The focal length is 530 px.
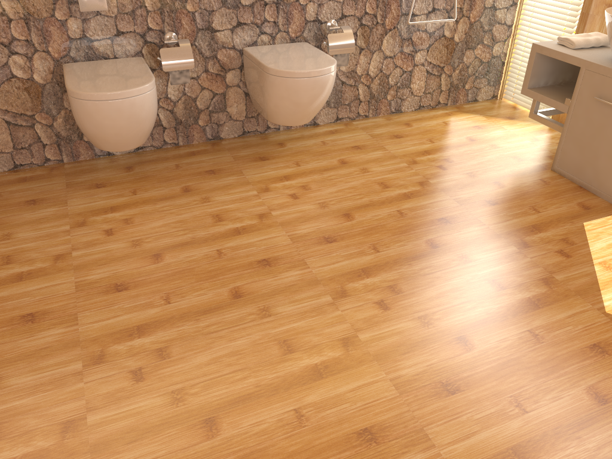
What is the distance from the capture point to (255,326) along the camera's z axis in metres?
1.75

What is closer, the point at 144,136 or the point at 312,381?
the point at 312,381

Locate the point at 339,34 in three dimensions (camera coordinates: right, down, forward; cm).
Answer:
(18, -104, 283)

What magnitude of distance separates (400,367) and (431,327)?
0.22 metres

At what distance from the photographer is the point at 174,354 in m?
1.64

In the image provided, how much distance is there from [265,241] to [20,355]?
0.96m

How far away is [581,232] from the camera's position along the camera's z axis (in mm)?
2264

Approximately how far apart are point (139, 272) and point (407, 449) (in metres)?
1.15

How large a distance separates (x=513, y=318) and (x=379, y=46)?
1.91 meters

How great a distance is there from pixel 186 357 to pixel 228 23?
1.79 metres

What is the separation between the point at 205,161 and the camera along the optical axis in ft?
9.19

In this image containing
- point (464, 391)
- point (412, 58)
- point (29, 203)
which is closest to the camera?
point (464, 391)

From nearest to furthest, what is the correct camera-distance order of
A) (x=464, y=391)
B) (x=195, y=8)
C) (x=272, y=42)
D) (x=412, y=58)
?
(x=464, y=391) → (x=195, y=8) → (x=272, y=42) → (x=412, y=58)

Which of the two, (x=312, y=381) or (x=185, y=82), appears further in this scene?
(x=185, y=82)

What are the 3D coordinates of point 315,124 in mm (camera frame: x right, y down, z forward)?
(59, -636, 3197)

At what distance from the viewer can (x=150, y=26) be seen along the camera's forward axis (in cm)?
256

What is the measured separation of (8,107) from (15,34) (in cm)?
34

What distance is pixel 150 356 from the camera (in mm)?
1637

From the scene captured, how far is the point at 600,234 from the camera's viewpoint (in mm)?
2253

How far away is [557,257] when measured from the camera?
6.92 feet

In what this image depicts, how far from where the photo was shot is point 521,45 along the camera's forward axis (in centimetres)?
341

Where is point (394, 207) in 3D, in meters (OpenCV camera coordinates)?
(0.41, -0.10, 2.43)
